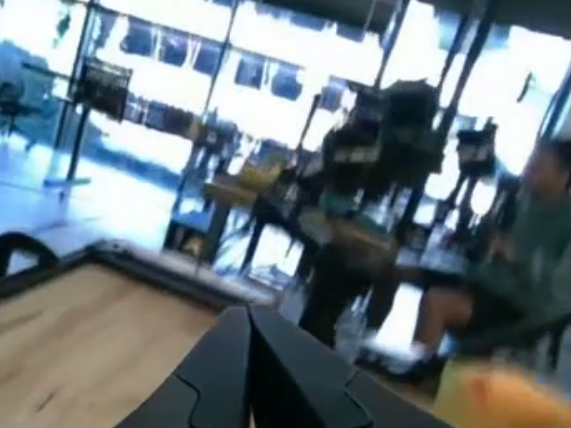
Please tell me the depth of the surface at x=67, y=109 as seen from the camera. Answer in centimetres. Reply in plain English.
About 432 centimeters from the camera.

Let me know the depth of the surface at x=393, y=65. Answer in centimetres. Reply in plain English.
417 centimeters from the camera.

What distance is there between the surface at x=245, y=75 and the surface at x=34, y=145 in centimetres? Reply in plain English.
Approximately 189 centimeters.

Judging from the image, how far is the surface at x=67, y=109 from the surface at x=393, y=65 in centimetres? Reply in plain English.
About 260 centimeters, straight-line.

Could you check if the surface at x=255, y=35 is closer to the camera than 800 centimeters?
yes

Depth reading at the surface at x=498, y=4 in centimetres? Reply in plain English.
406 centimeters, roughly.

